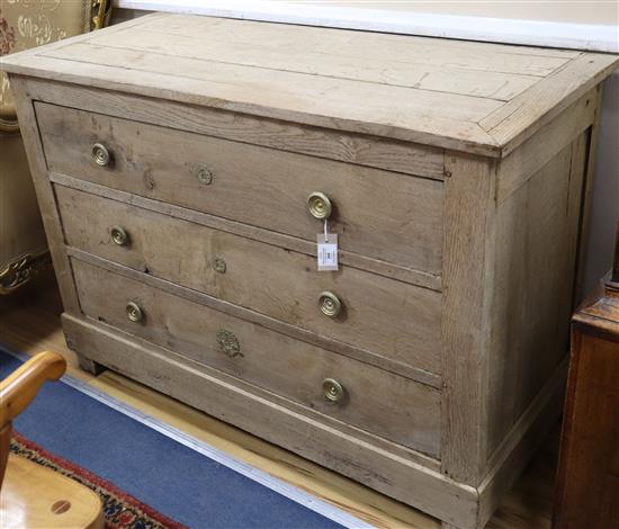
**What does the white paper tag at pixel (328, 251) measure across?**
0.04 m

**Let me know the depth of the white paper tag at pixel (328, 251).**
2.67 m

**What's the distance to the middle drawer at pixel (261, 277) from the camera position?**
2.85 m

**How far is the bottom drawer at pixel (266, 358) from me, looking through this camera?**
2.97 m

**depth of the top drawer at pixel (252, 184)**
2.75 m

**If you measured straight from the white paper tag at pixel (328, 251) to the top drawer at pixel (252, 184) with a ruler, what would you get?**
0.23 m

